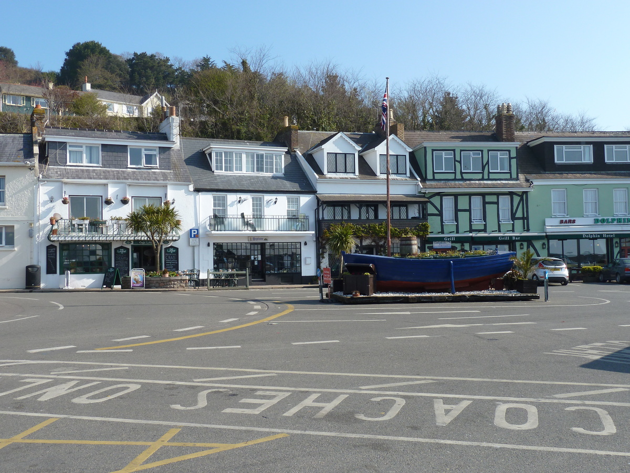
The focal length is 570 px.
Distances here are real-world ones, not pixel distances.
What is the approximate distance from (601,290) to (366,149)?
63.3 ft

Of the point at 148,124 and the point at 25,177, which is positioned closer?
the point at 25,177

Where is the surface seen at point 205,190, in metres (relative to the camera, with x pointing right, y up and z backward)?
(-6.75, 2.83, -35.31)

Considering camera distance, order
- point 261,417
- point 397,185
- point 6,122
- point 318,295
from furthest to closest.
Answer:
point 6,122, point 397,185, point 318,295, point 261,417

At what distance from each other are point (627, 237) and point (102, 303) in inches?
1406

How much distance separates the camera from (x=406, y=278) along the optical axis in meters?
21.3

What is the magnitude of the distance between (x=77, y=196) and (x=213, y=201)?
7.83m

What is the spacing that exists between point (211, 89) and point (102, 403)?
48079 millimetres

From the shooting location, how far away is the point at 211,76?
177 feet

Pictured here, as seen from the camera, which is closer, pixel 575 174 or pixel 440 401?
pixel 440 401

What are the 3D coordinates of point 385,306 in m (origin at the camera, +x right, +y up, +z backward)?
(2.36, -2.34, -19.12)

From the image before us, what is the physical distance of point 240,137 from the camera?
47.9 meters

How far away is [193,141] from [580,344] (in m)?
32.2

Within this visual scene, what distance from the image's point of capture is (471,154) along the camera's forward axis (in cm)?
4034

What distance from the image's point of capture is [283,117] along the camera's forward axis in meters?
44.2

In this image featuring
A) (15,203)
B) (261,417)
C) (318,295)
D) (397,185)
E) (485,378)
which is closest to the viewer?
(261,417)

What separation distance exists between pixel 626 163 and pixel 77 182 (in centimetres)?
3735

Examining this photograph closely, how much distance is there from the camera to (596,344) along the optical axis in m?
10.9

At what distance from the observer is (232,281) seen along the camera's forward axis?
32531 mm

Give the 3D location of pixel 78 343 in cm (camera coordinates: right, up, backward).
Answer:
(-464, -211, -1124)

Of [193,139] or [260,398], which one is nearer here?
[260,398]

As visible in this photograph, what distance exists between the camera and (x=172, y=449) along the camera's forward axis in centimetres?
507

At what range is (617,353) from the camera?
9906mm
